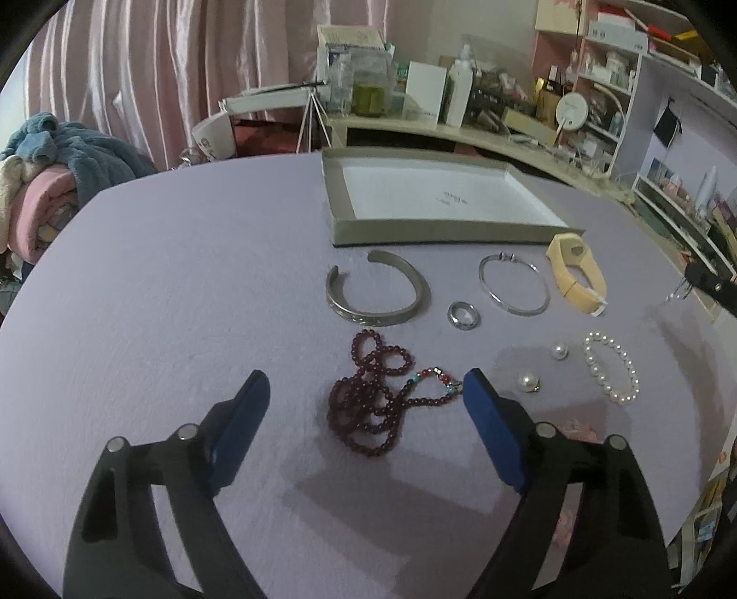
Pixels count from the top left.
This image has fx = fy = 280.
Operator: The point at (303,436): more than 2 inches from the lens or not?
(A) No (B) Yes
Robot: B
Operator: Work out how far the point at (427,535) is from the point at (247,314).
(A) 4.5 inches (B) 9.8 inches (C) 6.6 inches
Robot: C
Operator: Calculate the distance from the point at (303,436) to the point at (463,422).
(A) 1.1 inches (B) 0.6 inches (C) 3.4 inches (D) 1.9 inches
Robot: C
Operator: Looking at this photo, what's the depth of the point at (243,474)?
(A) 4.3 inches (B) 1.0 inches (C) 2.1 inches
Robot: A
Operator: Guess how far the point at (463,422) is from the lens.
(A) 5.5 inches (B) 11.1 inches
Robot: A
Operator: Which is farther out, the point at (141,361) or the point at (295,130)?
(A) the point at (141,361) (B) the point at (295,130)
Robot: B
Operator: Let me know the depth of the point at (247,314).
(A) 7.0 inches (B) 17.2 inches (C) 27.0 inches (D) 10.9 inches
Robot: A
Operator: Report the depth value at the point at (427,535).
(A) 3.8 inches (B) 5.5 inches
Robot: A
